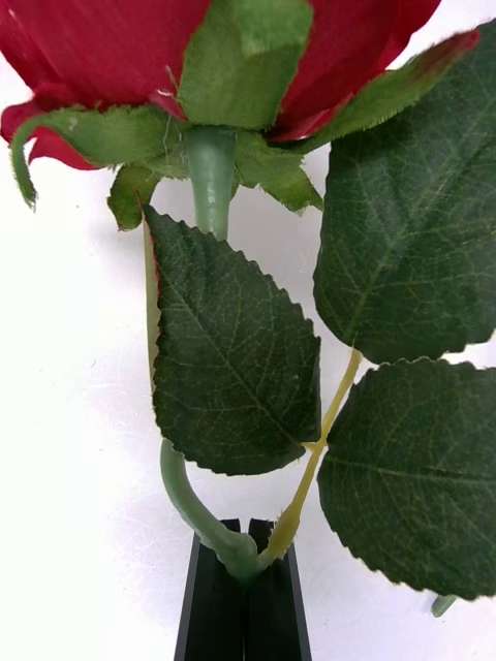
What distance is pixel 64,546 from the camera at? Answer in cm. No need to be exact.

~18 centimetres.

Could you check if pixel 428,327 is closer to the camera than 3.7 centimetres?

No.

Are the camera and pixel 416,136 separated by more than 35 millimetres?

Yes.

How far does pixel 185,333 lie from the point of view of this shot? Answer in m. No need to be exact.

~0.07 metres.

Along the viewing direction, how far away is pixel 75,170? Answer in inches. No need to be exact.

~6 inches.

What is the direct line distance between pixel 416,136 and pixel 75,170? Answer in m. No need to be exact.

~0.12 metres.

